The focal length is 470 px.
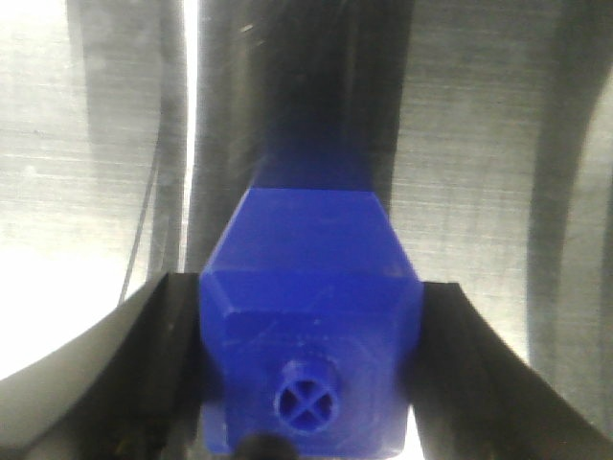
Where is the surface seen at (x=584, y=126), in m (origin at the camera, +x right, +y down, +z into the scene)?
(0.094, -0.027, 0.152)

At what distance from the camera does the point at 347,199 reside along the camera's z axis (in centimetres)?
14.9

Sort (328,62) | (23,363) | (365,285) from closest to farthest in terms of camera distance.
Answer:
1. (365,285)
2. (328,62)
3. (23,363)

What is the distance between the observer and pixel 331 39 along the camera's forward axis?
0.15 meters

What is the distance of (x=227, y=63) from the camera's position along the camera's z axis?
0.15m

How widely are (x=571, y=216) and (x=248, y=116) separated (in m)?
0.11

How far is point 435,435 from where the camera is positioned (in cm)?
8.8

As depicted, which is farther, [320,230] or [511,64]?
[511,64]

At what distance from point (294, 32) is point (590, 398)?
177 mm

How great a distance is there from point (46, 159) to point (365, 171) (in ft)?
0.35

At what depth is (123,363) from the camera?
83mm

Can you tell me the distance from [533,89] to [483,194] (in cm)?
3.6

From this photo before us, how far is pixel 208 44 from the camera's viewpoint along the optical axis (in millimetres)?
148

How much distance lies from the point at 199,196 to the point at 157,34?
0.05 metres

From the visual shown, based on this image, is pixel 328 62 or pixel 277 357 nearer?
pixel 277 357

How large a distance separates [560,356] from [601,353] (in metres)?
0.01

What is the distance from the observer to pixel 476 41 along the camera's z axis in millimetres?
149

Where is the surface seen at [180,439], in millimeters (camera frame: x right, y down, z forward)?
(-20, 41, 86)

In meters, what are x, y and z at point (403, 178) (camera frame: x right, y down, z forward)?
(0.037, -0.010, 0.155)

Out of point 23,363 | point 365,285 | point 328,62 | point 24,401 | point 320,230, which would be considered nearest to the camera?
point 24,401

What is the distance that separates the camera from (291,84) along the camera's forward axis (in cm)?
15.0

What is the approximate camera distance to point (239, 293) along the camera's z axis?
92 millimetres
